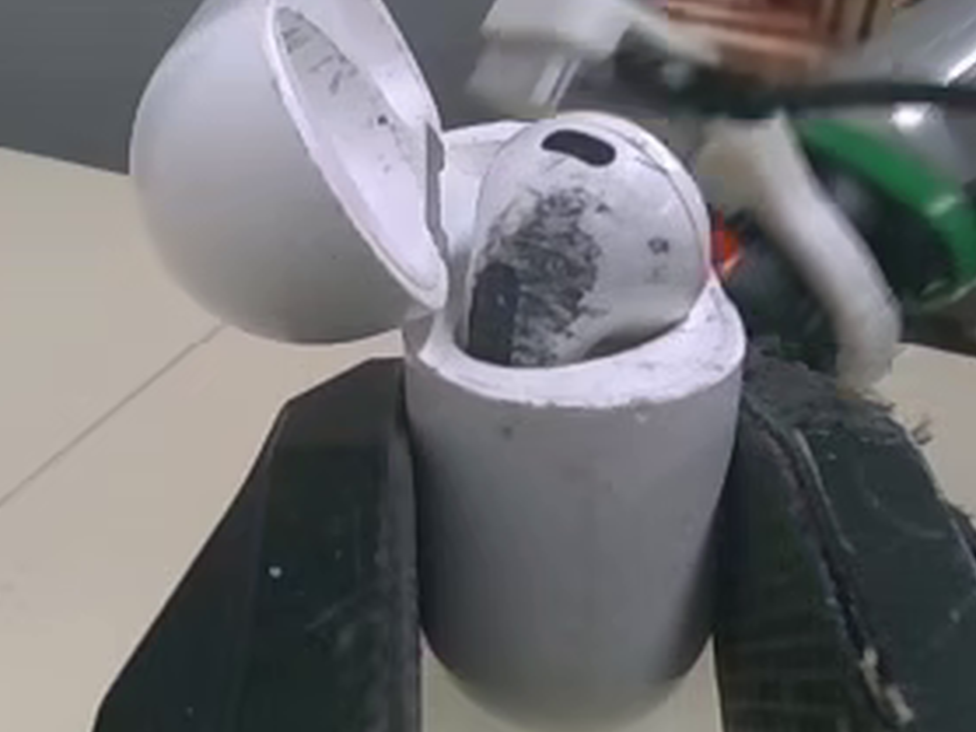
(1) Estimate where the small white earbud is relative to the camera in 3D, returning x, y, z in meters with axes x right, y down, z forward.
Solution: (0.008, -0.001, 0.077)
(2) Suppose the camera sits at the origin with axes x right, y down, z forward. Where, in meters, is the lid?
Solution: (-0.009, -0.008, 0.072)
